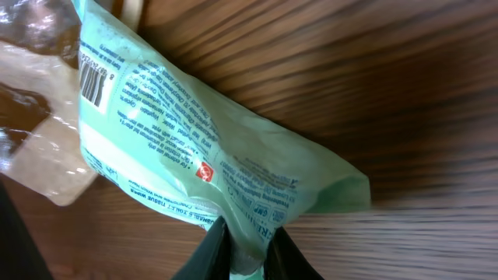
**Question:** On which side, left or right, of the fingers is the pale green packet located at <199, 158>? Tell me briefly.
**Answer:** The answer is left.

